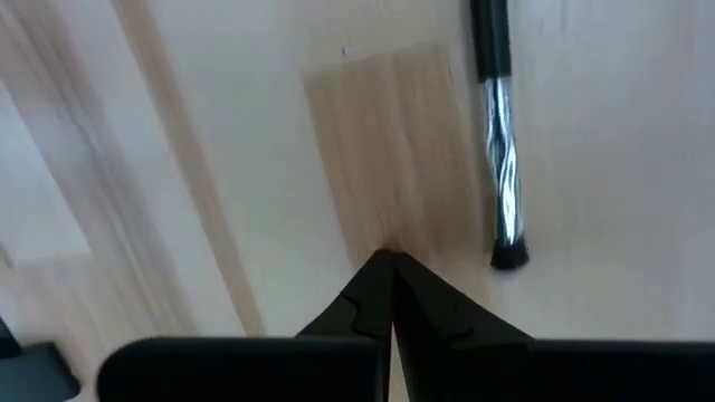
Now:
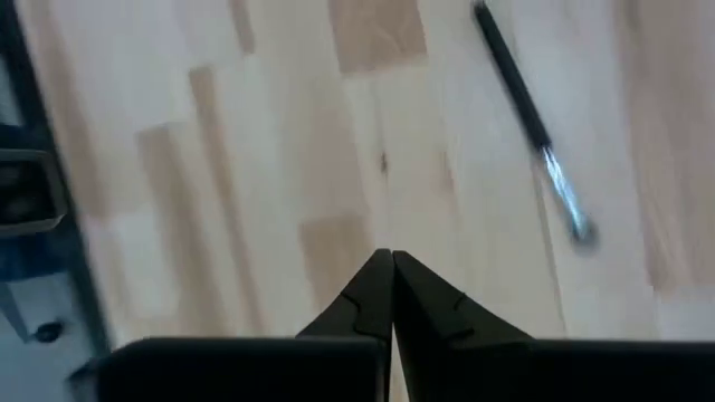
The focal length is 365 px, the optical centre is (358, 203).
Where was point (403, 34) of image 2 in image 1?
out of view
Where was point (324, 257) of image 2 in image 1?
[291, 200]
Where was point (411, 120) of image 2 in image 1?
out of view
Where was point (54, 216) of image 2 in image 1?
out of view
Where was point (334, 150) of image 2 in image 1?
out of view
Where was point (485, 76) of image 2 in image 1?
out of view
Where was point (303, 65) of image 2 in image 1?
out of view
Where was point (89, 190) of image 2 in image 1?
out of view
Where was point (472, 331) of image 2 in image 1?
on the gripper
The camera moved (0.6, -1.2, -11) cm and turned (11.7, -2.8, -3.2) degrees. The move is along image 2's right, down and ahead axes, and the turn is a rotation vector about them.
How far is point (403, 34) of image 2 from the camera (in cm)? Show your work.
Match in image 1: out of view, so can't triangulate
Depth ~ 18.9 cm
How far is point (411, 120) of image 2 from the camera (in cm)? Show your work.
Match in image 1: out of view, so can't triangulate
Depth ~ 19.3 cm
